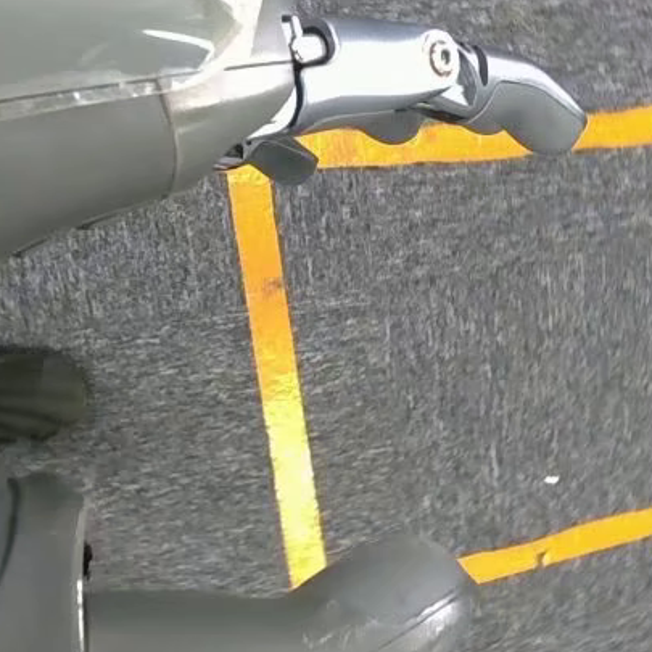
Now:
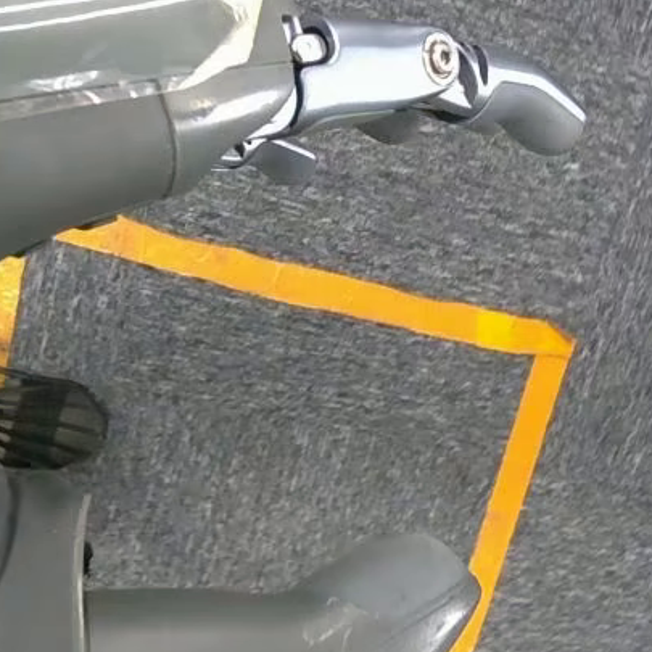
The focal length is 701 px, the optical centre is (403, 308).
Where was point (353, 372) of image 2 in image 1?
moved
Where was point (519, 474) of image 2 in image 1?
moved
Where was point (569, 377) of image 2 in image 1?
moved
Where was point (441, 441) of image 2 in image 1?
moved
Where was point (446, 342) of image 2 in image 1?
moved
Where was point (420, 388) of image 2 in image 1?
moved
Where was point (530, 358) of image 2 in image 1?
moved
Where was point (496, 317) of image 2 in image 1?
moved
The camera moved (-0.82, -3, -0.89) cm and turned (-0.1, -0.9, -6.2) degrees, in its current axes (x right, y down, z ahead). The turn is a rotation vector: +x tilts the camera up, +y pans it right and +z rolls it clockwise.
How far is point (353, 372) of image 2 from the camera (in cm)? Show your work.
In image 1: it moved, so can't triangulate
Depth ≈ 3.3 cm
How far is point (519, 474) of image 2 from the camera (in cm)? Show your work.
In image 1: it moved, so can't triangulate
Depth ≈ 3.6 cm
